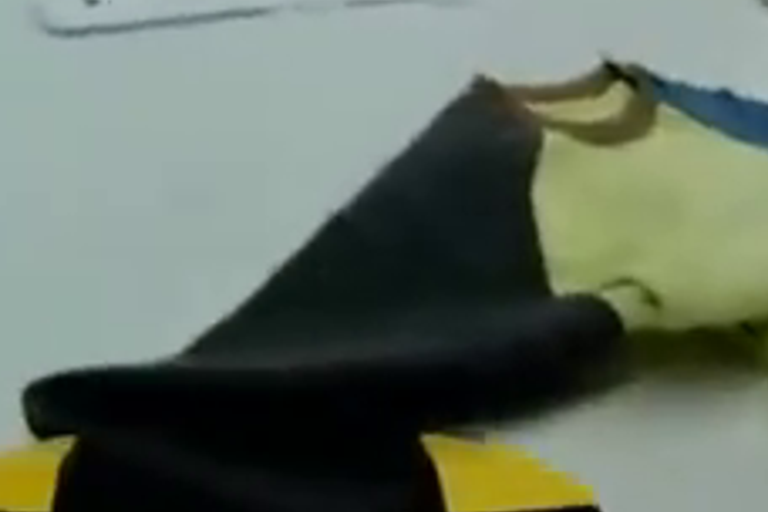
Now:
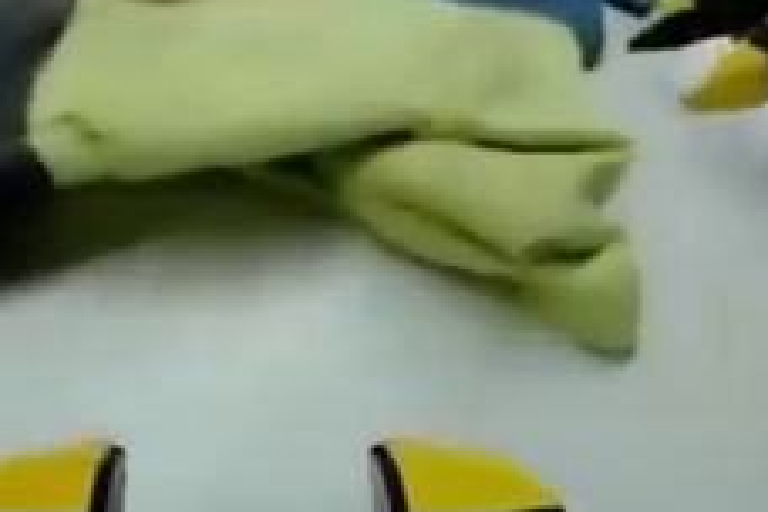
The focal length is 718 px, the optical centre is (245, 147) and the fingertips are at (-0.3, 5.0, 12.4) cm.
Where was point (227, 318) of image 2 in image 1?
[686, 444]
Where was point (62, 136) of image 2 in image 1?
[626, 296]
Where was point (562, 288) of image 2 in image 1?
out of view
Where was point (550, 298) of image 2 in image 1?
out of view
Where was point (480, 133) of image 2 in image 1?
out of view
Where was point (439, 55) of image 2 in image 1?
out of view
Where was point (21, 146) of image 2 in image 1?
[578, 297]
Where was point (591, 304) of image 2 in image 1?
out of view
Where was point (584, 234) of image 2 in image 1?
out of view
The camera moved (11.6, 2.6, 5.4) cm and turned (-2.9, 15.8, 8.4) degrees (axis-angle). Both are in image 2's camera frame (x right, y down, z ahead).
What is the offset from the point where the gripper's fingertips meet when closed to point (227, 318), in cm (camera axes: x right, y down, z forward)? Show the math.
In image 1: (686, 444)
Lens distortion: too large to triangulate
Depth by eye ≈ 18.8 cm
Right of the camera = (x - centre x) · depth / focal length = (227 - 245) · 18.8 / 718 = -0.5 cm
Down from the camera = (y - centre y) · depth / focal length = (318 - 147) · 18.8 / 718 = 4.5 cm
From the fingertips = (right, down, depth) - fingertips = (-0.5, 4.5, 18.8) - (-0.3, 5.0, 12.4) = (-0.2, -0.5, 6.4) cm
Would closing now pinch that exact spot? no
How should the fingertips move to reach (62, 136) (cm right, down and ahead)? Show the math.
In image 1: (626, 296)
Lens distortion: too large to triangulate
Depth by eye ≈ 17.8 cm
Right of the camera = (x - centre x) · depth / focal length = (62 - 245) · 17.8 / 718 = -4.5 cm
Down from the camera = (y - centre y) · depth / focal length = (136 - 147) · 17.8 / 718 = -0.3 cm
From the fingertips = (right, down, depth) - fingertips = (-4.5, -0.3, 17.8) - (-0.3, 5.0, 12.4) = (-4.2, -5.3, 5.4) cm
Would closing now pinch that exact spot? no
